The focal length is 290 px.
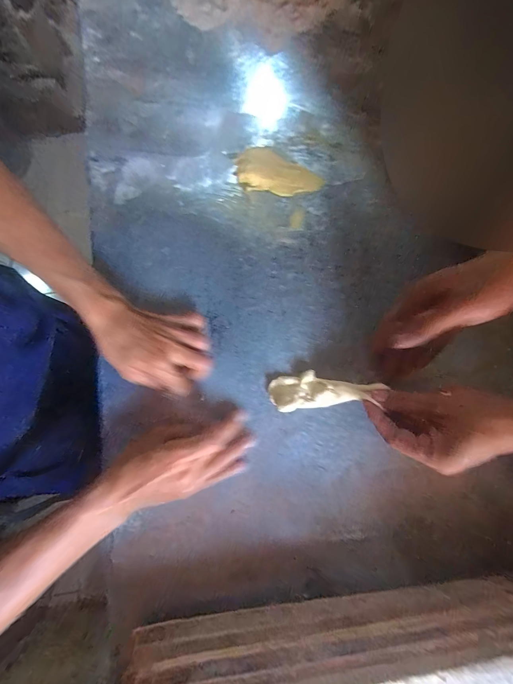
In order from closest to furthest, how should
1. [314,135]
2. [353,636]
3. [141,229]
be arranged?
[353,636] → [141,229] → [314,135]

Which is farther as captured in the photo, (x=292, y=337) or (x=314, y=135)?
(x=314, y=135)

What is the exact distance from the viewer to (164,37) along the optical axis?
19.15 inches

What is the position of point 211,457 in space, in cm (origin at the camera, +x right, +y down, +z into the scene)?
(-4.9, 12.5, 31.7)

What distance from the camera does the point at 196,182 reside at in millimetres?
414

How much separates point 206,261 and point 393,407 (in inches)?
11.23

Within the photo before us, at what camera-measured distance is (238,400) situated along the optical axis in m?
0.360

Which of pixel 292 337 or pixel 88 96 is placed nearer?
pixel 292 337

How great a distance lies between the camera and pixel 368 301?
38.2 cm

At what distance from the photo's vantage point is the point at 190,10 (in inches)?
19.78

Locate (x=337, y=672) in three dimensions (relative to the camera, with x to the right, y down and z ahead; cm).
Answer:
(6.7, 27.5, 24.4)

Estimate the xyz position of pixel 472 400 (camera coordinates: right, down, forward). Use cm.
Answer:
(20.2, 5.5, 27.5)

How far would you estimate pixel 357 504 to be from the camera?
339mm

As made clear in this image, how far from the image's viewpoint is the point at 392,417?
0.307 meters

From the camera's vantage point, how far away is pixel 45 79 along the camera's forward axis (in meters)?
1.518

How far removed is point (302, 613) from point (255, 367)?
258 millimetres

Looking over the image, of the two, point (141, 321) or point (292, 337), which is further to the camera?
point (292, 337)

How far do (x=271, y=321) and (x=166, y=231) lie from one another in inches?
7.34

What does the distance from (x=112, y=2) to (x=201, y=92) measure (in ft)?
0.832

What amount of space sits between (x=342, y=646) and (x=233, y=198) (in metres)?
0.506

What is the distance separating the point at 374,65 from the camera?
1.520 feet

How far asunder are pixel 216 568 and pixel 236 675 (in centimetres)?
8.4

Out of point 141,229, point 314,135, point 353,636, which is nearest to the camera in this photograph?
point 353,636
